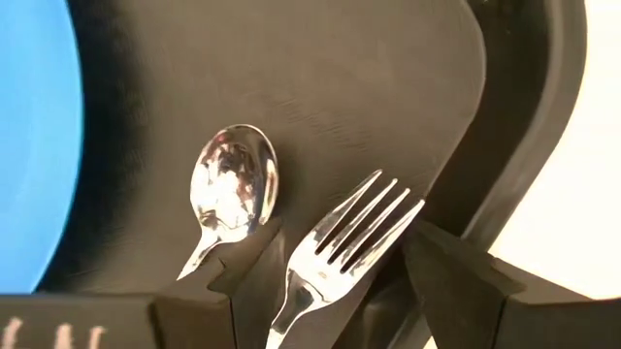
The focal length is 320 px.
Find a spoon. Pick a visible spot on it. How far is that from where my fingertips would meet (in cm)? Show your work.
Where the fingertips would meet: pixel (342, 234), depth ~ 10.9 cm
Spoon: pixel (234, 188), depth ~ 10.6 cm
Forward = object depth - fingertip depth = 10.6 - 10.9 = -0.3 cm
Right of the fingertips ~ -3.6 cm
Down from the fingertips ~ -1.6 cm
Distance = sqrt(forward**2 + right**2 + down**2) = sqrt((-0.3)**2 + (-3.6)**2 + (-1.6)**2) = 4.0 cm
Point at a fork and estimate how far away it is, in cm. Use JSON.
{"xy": [322, 279], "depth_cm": 10.4}
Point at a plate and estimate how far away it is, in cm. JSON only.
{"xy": [42, 125], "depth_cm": 13.5}
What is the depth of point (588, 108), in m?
0.108
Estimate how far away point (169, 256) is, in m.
0.139
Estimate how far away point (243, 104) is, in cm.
13.1
